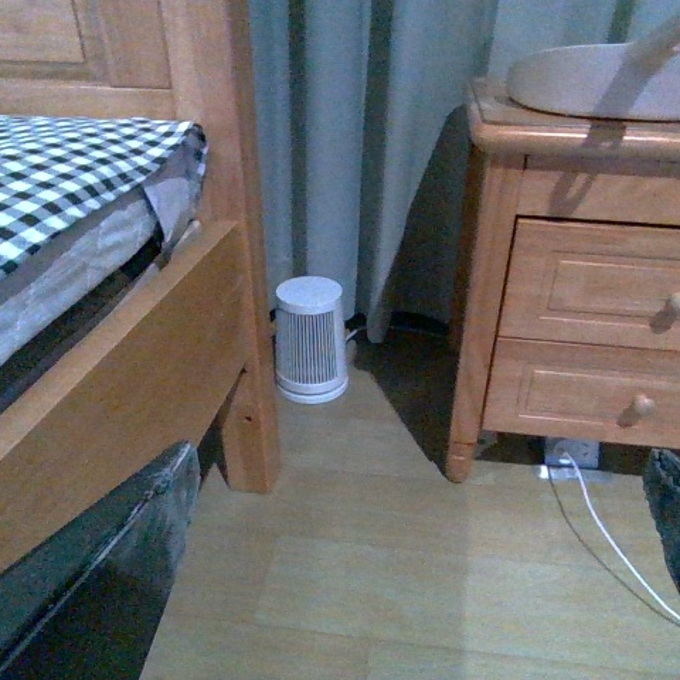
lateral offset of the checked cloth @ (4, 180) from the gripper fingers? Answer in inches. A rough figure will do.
Roughly 9 inches to the left for the checked cloth @ (4, 180).
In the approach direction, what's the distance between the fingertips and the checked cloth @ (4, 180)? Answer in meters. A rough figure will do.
Roughly 0.27 meters.
